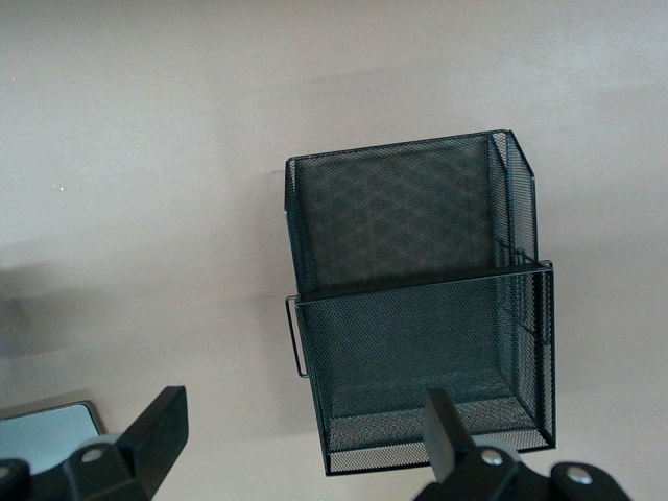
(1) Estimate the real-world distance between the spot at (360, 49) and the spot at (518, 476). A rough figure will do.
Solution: ~48 cm
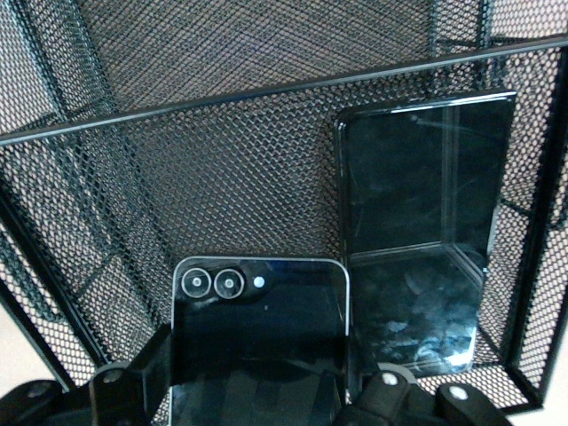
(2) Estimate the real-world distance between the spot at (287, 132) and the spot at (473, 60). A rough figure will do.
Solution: ~17 cm
